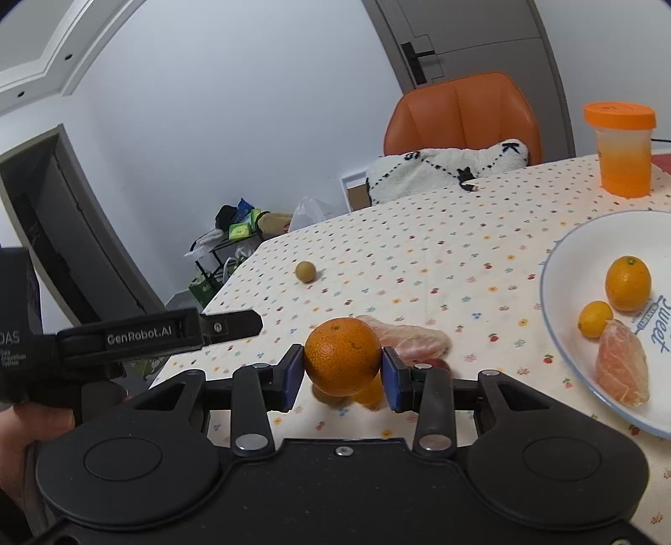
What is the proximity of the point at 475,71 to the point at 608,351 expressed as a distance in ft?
5.398

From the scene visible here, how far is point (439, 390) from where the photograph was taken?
0.081m

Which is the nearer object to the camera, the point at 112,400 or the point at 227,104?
the point at 112,400

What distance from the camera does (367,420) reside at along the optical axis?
0.633 ft

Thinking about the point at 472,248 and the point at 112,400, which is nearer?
the point at 112,400

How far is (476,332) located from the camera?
21.6 centimetres

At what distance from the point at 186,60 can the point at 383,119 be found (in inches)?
51.12

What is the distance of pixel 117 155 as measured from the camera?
186.4 cm

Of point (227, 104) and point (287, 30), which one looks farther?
point (227, 104)

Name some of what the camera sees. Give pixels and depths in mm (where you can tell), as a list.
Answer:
- orange fruit [627, 283]
- round orange mandarin [342, 356]: 123 mm
- orange-lidded jar [622, 155]
- peeled pink citrus segment [415, 339]: 213 mm
- white bowl [549, 268]: 182 mm

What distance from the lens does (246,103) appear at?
1.559 m

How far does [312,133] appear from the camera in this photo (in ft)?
5.289

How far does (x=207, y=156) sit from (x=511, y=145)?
1789 millimetres

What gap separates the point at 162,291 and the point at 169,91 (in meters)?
1.810

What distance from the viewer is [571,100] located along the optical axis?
3.597ft

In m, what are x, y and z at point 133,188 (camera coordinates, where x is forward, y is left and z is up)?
(2.015, 1.679, 0.712)

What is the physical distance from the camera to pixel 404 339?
0.216 meters

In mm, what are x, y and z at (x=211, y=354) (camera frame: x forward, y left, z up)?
(335, 156, -90)
